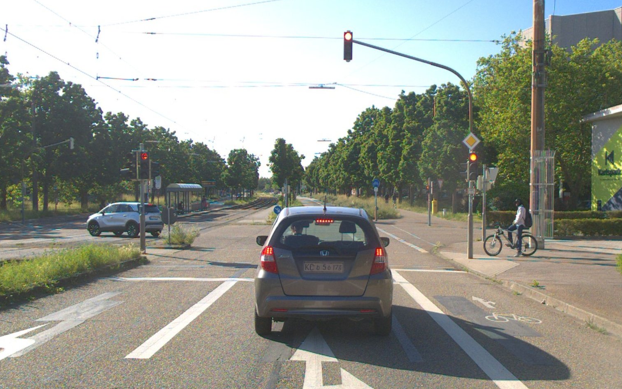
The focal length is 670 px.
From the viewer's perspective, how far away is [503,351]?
7.20m

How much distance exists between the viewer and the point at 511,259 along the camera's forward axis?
1951 cm

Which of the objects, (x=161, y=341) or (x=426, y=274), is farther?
(x=426, y=274)

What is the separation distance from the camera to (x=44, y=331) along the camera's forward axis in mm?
8111

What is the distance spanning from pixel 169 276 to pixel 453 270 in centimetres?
701

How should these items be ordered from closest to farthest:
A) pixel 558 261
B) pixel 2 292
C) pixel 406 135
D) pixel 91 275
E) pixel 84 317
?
pixel 84 317 → pixel 2 292 → pixel 91 275 → pixel 558 261 → pixel 406 135

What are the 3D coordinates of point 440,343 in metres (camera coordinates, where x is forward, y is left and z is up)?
(7.65, -1.50, -1.66)

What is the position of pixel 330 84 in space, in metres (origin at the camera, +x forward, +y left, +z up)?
(41.04, -1.18, 6.45)

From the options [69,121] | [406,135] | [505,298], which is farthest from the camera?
[406,135]

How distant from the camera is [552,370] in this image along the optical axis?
637 cm

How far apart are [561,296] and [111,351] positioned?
740 cm

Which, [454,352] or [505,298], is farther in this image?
[505,298]

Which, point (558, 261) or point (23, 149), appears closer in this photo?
point (558, 261)

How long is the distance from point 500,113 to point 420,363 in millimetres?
58068

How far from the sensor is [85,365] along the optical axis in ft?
21.0

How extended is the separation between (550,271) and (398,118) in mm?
64442

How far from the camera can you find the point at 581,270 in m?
15.9

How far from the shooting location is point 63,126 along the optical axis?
223 feet

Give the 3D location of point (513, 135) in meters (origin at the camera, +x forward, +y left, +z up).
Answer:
(56.76, -17.44, 4.87)

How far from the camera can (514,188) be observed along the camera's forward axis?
53574mm

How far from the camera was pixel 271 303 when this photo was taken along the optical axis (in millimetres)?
7612

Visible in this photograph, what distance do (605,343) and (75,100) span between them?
7060 centimetres

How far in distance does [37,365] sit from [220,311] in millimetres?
3482
